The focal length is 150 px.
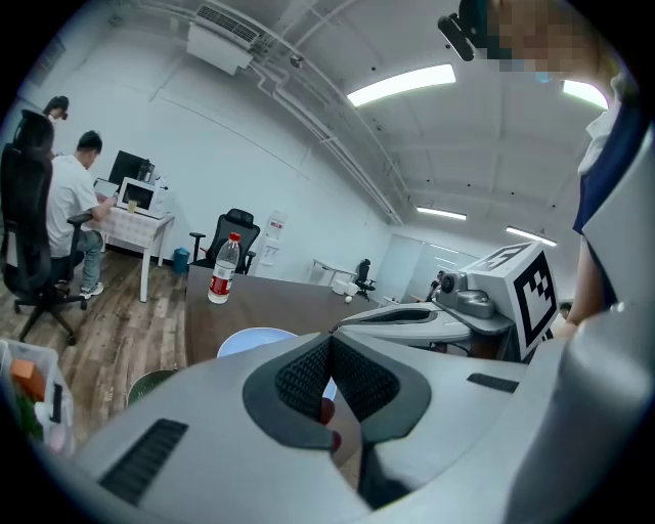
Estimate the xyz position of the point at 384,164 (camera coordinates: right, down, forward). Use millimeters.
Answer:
(1575, -2627, 3793)

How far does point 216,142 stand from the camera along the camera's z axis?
1.721 metres

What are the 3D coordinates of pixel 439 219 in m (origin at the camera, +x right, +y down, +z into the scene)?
(4.064, -1.414, 4.838)

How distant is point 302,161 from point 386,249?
4.346 m

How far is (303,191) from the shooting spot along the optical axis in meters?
3.023

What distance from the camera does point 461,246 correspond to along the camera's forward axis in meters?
4.186

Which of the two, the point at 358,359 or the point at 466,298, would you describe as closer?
the point at 358,359

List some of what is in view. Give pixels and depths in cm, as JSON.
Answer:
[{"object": "plate", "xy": [246, 339], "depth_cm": 32.1}]

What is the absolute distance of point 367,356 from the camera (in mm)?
70

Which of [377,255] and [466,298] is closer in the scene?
[466,298]

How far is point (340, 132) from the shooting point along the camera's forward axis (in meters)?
2.769

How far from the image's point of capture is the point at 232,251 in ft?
1.422

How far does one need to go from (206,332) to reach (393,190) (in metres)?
5.707

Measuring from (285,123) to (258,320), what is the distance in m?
3.376

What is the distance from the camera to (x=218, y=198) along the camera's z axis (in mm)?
2028

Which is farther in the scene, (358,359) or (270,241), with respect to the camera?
(270,241)

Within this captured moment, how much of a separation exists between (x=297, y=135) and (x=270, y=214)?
169.7 centimetres

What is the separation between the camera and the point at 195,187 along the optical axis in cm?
175.3
